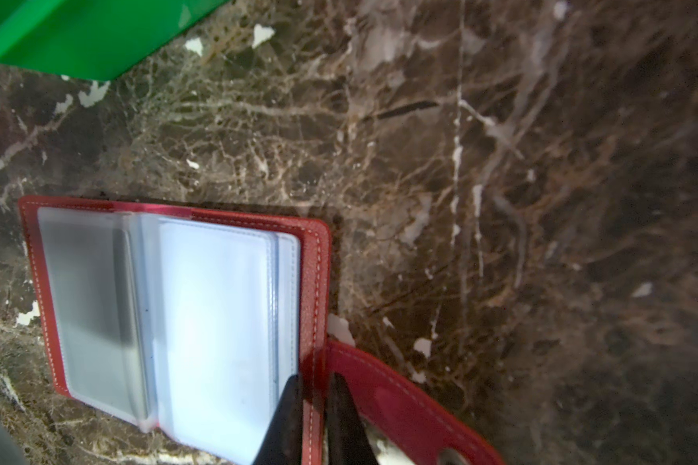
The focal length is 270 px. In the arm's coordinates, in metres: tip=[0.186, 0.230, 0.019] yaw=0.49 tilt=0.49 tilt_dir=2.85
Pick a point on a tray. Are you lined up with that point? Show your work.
Tray: pixel (57, 38)
Spot straight below the gripper: (313, 383)
Gap right in the picture ≈ -0.072 m
Gap up in the picture ≈ 0.107 m
Picture right, in the arm's axes = (cos(yaw), sin(yaw)) = (cos(0.49), sin(0.49)) = (0.882, 0.471)
Picture up, in the arm's axes = (-sin(yaw), cos(yaw)) = (-0.471, 0.882)
Move = gap right × picture right + gap up × picture up = -0.072 × (0.882, 0.471) + 0.107 × (-0.471, 0.882) = (-0.114, 0.060) m
Goal = tip + move = (0.186, 0.230) + (-0.114, 0.060) = (0.072, 0.290) m
Length of the move = √((-0.114)² + 0.060²) = 0.129 m
Lined up (within 0.02 m)? 0.129 ≥ 0.02, so no
